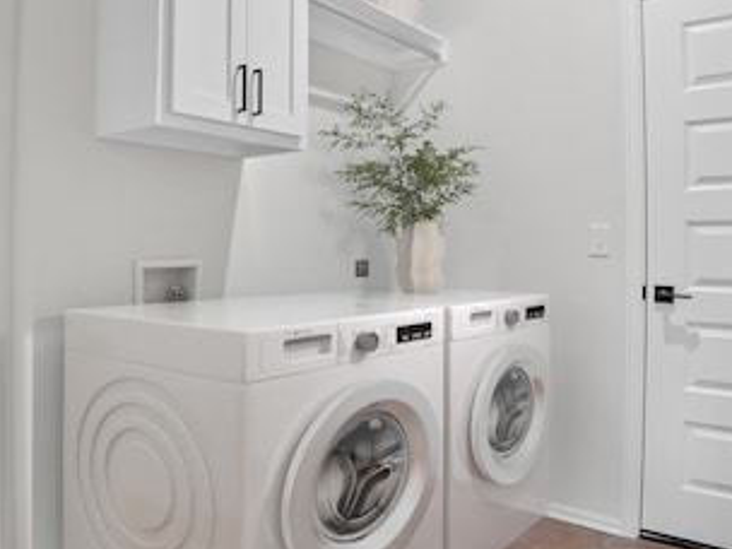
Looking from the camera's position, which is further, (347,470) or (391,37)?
(391,37)

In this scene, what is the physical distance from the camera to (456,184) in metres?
2.95

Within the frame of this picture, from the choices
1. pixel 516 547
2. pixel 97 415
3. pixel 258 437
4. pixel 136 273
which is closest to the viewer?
pixel 258 437

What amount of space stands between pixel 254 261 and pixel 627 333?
4.72ft

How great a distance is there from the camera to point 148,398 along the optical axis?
1551mm

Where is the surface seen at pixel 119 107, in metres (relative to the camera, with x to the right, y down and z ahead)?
(-0.70, -0.47, 1.83)

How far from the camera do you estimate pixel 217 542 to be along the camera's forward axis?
1.42 metres

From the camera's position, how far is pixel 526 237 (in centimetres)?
290

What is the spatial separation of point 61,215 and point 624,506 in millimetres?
2294

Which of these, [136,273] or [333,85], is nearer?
[136,273]

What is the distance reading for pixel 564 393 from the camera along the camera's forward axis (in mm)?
2861

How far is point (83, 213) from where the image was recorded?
1881mm

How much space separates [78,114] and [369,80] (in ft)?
5.07

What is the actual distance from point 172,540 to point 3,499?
62 centimetres

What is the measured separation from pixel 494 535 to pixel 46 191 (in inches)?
73.3

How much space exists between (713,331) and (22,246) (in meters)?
2.32

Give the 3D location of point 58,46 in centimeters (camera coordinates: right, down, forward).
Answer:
(-87, -64, 182)

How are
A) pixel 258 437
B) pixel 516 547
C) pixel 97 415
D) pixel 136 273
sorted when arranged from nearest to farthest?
1. pixel 258 437
2. pixel 97 415
3. pixel 136 273
4. pixel 516 547

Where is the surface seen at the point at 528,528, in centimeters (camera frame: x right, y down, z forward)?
(61, 98, 271)

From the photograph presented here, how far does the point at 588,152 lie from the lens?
2.75 metres

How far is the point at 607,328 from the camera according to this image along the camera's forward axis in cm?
274

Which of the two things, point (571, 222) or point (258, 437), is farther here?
point (571, 222)

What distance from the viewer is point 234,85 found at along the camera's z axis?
1.91 m
